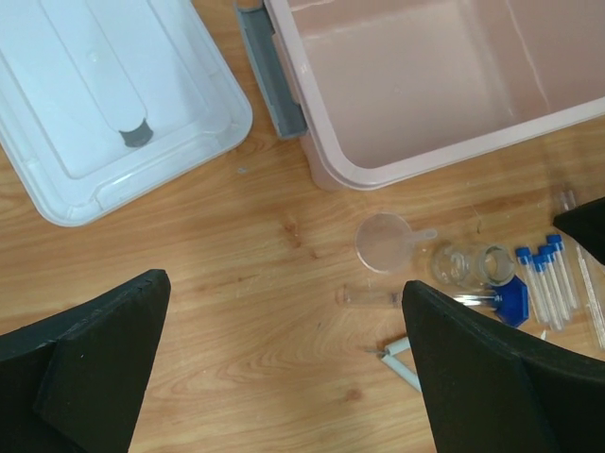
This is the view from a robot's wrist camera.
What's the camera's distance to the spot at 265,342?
39.1 cm
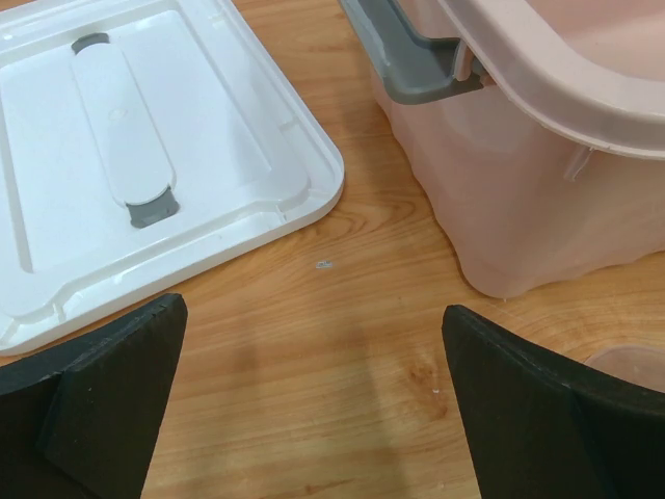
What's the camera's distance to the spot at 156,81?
31.8 cm
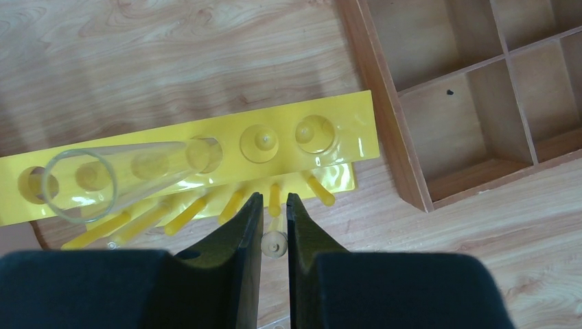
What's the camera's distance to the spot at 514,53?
20.7 cm
